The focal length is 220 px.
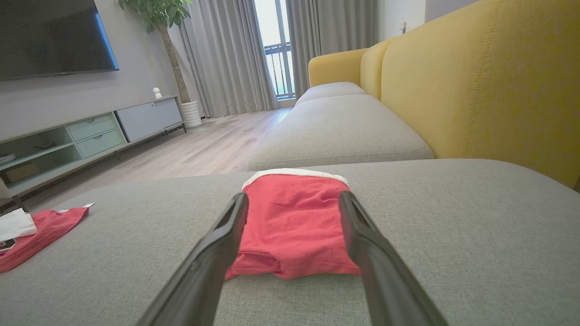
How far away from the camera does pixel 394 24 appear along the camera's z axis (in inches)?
86.35

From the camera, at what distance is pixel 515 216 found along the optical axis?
0.852ft

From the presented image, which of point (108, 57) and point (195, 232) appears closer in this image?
point (195, 232)

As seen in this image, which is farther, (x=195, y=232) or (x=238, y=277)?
(x=195, y=232)

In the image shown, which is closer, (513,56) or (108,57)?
(513,56)

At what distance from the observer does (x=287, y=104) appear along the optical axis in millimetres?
3783

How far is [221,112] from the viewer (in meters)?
3.994

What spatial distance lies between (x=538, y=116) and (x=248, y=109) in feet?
12.589

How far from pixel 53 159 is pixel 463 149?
2.699 meters

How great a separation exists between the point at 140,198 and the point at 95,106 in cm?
258.3

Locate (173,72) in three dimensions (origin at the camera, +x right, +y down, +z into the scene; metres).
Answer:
(-1.754, -1.628, 3.312)

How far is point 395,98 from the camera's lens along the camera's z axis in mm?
1079

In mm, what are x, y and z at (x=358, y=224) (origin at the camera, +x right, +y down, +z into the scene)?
(26, 17, 86)

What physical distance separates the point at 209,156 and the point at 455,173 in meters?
1.871

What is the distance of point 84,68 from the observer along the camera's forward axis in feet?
6.717

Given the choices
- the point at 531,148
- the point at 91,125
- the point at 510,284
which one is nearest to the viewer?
the point at 510,284

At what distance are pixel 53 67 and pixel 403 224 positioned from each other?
2844 mm

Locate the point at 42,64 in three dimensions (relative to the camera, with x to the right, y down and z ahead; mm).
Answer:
(-2049, -966, 1720)

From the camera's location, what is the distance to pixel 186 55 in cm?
358.6

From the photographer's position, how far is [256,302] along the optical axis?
0.211m

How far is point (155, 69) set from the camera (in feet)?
9.818

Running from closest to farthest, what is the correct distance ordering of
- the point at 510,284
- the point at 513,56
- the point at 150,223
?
the point at 510,284, the point at 150,223, the point at 513,56

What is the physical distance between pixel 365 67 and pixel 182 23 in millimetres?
3104
